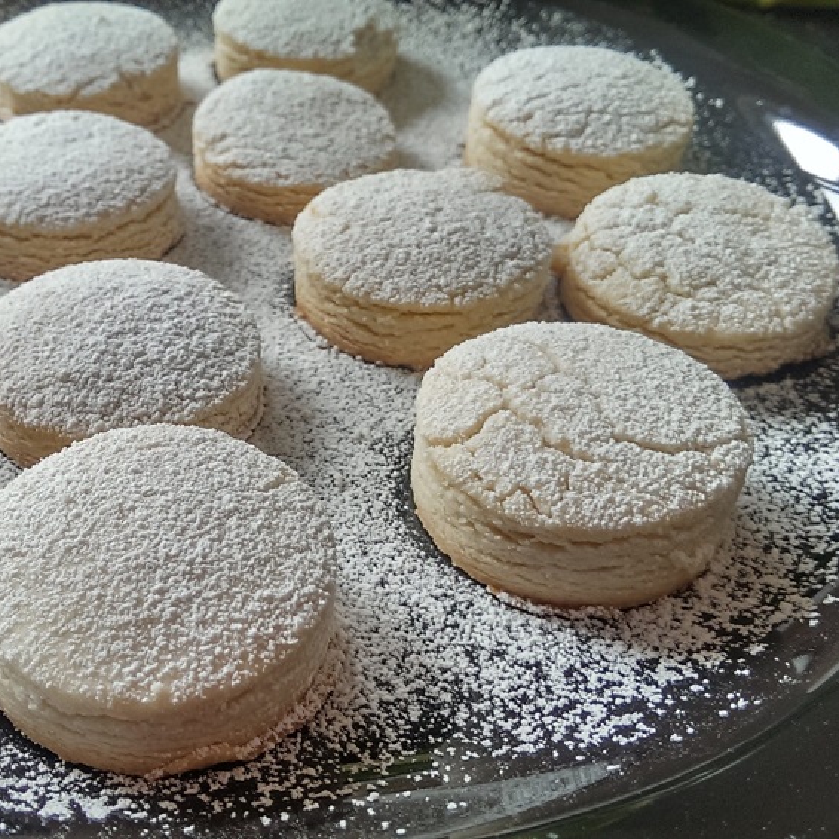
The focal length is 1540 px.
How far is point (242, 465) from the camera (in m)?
0.22
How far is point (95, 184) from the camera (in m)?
0.28
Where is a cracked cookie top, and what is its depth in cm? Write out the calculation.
Location: (581, 429)
Edge pixels: (415, 409), (750, 453)
Apparent size = sqrt((750 - 415)^2 + (453 - 409)^2) = 338 px
Real size: about 5.0 cm
Distance = focal length * real size / apparent size = 1540 * 5.0 / 338 = 22.8 cm
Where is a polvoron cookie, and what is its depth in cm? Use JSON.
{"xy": [153, 600], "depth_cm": 20.4}
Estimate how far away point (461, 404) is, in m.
0.23
